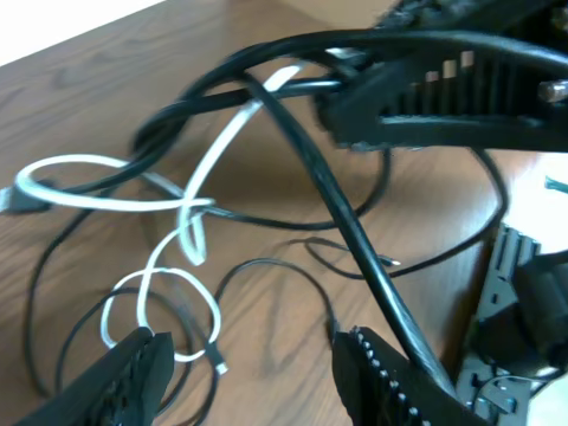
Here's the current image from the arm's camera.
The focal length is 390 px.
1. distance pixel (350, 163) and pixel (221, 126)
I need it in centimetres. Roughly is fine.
20
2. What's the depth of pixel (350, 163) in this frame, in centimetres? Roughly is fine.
59
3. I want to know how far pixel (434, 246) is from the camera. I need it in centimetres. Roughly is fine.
53
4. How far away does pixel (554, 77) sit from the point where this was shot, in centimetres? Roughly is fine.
11
